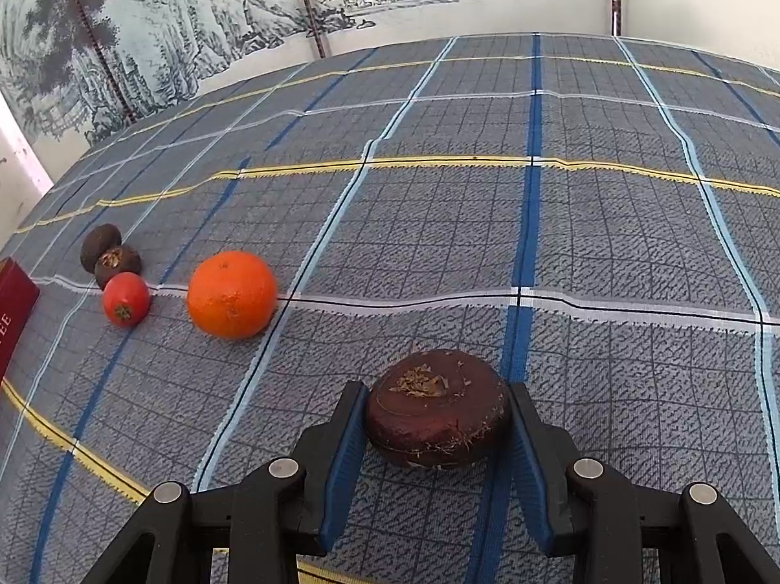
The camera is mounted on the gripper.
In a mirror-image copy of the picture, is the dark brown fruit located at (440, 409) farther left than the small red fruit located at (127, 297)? yes
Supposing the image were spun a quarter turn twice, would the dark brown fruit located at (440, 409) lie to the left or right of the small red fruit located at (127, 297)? left
